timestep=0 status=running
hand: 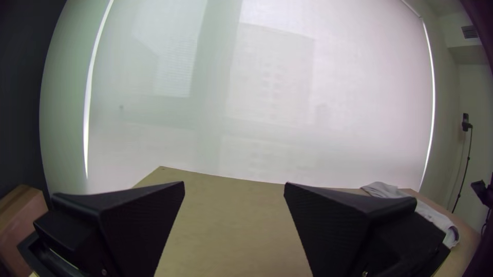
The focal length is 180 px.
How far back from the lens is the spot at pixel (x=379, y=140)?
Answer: Approx. 58.5 cm.
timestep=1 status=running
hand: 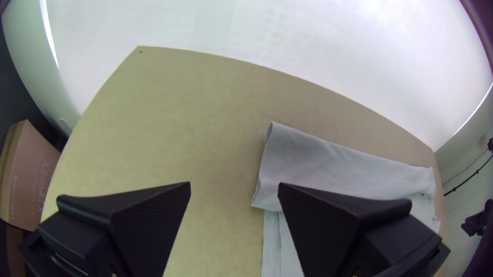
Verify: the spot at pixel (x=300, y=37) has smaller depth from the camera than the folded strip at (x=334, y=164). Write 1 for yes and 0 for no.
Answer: 0
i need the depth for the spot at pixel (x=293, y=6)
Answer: Approx. 24.8 cm.
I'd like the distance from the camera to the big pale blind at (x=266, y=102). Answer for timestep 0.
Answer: Approx. 56.7 cm.
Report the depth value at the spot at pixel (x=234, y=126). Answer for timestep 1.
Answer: Approx. 24.7 cm.
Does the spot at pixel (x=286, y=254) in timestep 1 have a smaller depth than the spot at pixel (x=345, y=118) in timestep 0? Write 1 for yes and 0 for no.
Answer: 1
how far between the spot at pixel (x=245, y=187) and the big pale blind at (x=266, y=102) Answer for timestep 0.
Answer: Approx. 27.8 cm.
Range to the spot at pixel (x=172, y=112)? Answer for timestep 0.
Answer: Approx. 56.8 cm.
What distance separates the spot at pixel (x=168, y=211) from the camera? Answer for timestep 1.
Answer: Approx. 7.9 cm.
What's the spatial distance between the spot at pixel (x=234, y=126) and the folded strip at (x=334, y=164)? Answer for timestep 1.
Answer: Approx. 16.9 cm.
